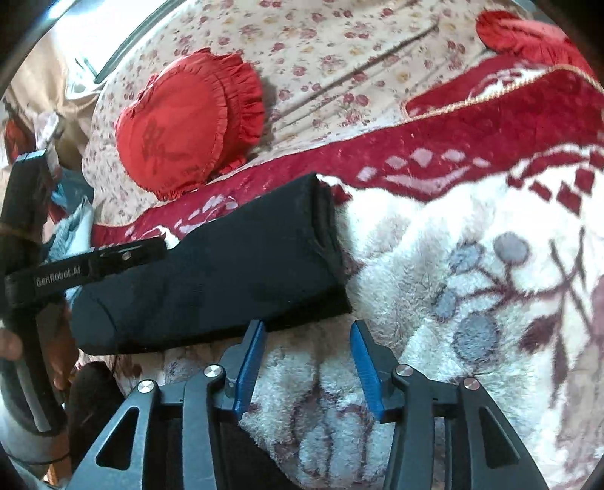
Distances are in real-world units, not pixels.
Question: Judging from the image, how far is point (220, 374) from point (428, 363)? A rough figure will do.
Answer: around 10 cm

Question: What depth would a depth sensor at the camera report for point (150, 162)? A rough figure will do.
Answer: around 40 cm

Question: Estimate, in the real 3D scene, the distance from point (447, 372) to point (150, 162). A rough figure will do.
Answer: around 59 cm

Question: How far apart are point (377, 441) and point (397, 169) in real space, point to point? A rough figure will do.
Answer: around 20 cm

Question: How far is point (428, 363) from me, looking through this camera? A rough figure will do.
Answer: around 11 cm

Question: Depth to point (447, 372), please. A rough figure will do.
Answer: around 10 cm

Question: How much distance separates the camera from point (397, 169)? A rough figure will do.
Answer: around 18 cm

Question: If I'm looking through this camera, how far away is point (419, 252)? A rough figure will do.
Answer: around 14 cm

